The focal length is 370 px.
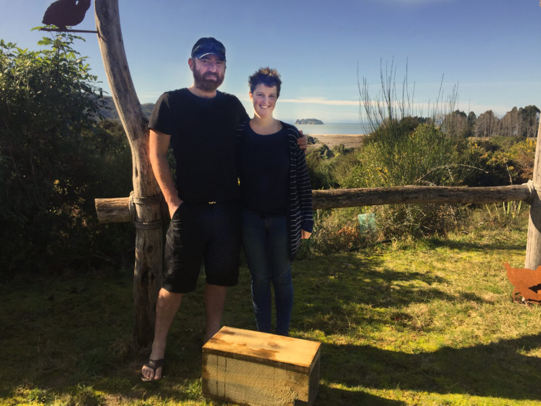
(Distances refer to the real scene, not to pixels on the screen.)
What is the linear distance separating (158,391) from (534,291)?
3.99m

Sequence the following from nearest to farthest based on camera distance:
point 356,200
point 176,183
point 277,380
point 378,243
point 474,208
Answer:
point 277,380
point 176,183
point 356,200
point 378,243
point 474,208

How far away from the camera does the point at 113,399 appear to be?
100 inches

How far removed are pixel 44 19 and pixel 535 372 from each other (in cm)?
462

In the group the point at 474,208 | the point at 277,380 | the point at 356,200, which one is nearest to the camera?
the point at 277,380

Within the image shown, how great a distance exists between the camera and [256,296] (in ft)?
9.22

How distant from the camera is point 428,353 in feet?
10.6

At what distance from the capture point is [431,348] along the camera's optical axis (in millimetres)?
3334

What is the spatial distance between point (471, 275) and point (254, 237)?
3899mm

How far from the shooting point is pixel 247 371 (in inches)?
91.5

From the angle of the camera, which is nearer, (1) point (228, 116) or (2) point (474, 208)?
(1) point (228, 116)

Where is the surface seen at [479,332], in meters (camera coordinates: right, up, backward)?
(2.03, -1.26, -3.61)

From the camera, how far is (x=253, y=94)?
2.60m

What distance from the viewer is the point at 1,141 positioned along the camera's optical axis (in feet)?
14.0

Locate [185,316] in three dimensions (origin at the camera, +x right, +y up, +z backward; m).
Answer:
(-0.90, -1.20, -3.92)

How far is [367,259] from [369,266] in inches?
14.7

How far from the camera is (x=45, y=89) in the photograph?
4.48 m

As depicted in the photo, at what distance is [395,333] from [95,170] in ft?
13.8

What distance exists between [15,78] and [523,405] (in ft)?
19.0

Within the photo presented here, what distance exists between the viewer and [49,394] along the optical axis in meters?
2.56

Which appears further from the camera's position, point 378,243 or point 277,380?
point 378,243

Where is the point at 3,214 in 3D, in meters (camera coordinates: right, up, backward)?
(-3.07, -0.13, -4.28)

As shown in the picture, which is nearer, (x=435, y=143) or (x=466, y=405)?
(x=466, y=405)
